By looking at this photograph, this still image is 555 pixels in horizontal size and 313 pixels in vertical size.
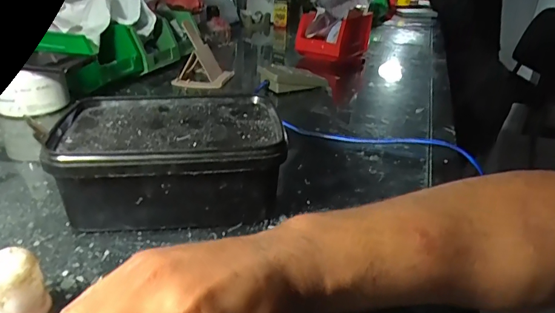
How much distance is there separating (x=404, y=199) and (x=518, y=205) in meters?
0.072

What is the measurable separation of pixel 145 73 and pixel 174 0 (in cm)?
26.5

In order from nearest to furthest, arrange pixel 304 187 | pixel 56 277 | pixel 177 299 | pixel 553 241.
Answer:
1. pixel 177 299
2. pixel 553 241
3. pixel 56 277
4. pixel 304 187

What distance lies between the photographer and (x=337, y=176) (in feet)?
1.347

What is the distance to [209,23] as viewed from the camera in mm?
973

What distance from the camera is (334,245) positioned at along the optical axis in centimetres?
21.5

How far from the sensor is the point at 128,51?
2.173ft

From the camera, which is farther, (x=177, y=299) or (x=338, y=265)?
(x=338, y=265)

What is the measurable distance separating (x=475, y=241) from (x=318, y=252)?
102 millimetres

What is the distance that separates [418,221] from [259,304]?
0.378 feet

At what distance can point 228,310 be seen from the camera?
0.503 feet

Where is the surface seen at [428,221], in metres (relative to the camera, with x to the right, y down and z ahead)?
(0.089, 0.038, 0.236)

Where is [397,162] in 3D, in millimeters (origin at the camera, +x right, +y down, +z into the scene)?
(133, 7, 443)

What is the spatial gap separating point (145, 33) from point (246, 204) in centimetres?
51.8

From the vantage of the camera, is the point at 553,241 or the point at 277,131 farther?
the point at 277,131

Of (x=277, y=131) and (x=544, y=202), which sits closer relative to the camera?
(x=544, y=202)

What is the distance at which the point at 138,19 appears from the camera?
0.691 metres

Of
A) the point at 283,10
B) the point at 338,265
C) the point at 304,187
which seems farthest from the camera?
the point at 283,10

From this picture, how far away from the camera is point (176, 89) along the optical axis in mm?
676

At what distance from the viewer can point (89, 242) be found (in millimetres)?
311

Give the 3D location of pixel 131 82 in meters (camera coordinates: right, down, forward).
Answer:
(-0.245, -0.124, 0.673)

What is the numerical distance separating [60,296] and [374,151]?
0.340 meters

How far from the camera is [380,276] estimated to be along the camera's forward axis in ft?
0.699
